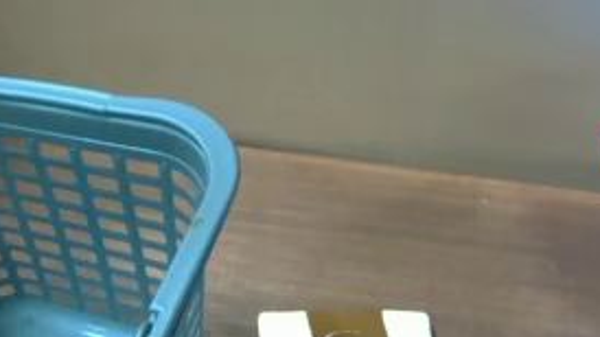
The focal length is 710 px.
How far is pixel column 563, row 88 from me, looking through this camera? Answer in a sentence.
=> The distance from the camera to pixel column 563, row 88 is 733mm.
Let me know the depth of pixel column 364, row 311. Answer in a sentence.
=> From the viewpoint of this photo, pixel column 364, row 311 is 641mm away.
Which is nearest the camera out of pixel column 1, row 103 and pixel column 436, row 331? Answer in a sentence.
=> Pixel column 1, row 103 and pixel column 436, row 331 differ in depth, and the closer of them is pixel column 1, row 103.
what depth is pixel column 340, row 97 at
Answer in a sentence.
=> The z-distance from the camera to pixel column 340, row 97 is 781mm.
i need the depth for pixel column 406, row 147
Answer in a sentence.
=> Pixel column 406, row 147 has a depth from the camera of 815mm.
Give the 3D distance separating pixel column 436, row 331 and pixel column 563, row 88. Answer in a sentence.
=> From pixel column 436, row 331 to pixel column 563, row 88 it is 258mm.
